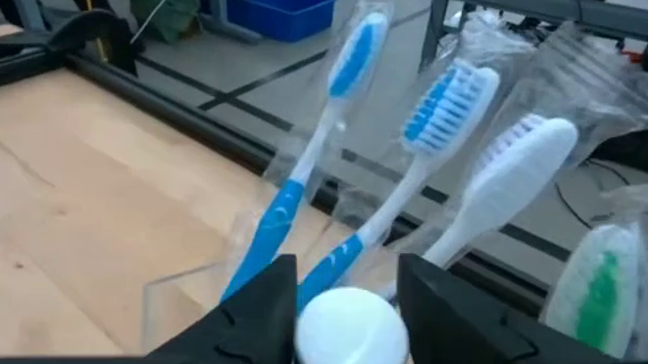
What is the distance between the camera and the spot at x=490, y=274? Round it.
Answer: The spot at x=490, y=274 sits about 26 cm away.
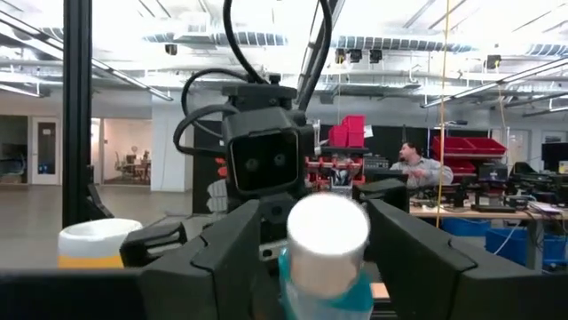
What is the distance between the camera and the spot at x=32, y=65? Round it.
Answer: The spot at x=32, y=65 sits about 411 cm away.
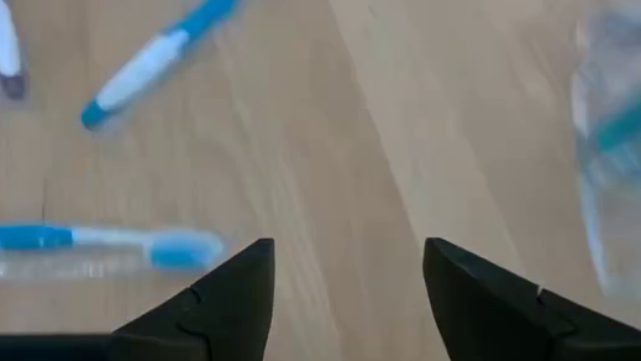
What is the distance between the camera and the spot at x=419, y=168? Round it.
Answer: The spot at x=419, y=168 sits about 21 cm away.
